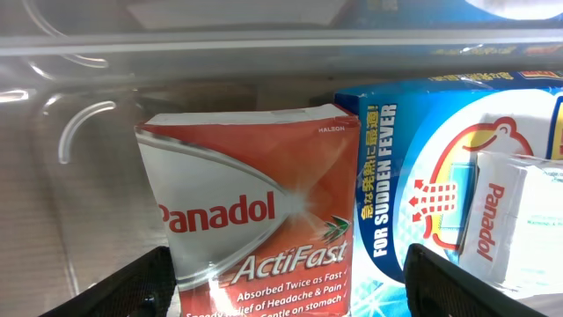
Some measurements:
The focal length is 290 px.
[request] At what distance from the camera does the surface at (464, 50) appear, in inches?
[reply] Roughly 5 inches.
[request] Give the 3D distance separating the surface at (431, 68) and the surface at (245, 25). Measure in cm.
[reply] Looks like 9 centimeters.
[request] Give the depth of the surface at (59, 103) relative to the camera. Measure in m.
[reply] About 0.11 meters from the camera.
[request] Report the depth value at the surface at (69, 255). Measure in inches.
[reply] About 5 inches.
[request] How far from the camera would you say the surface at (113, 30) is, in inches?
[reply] I'd say 4 inches.
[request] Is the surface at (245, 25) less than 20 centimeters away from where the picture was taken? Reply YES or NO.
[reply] YES.
